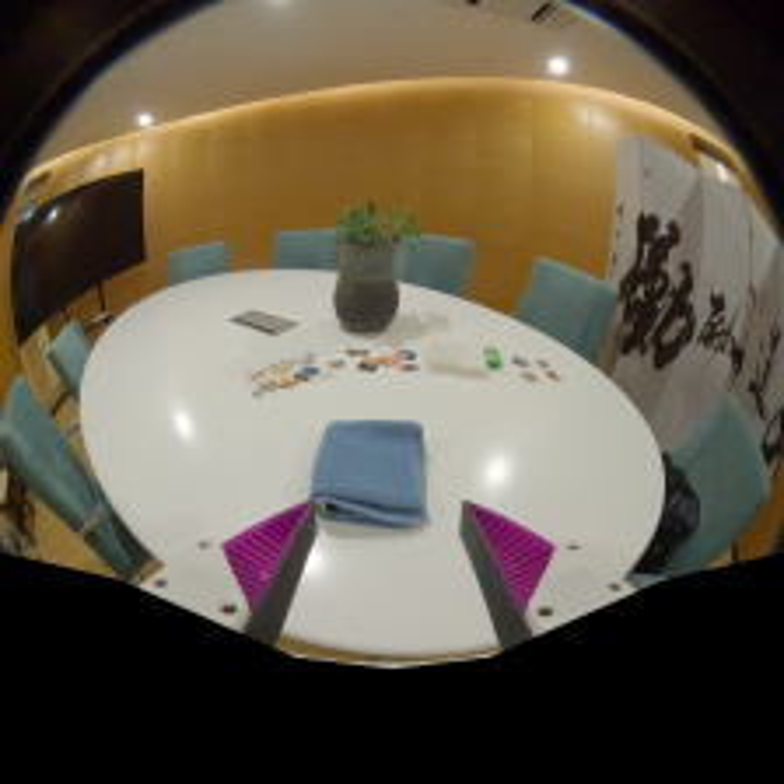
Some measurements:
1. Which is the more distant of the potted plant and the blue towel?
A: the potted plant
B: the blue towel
A
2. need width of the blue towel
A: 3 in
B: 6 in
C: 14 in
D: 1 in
B
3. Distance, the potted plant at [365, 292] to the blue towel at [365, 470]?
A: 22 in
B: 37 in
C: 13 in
A
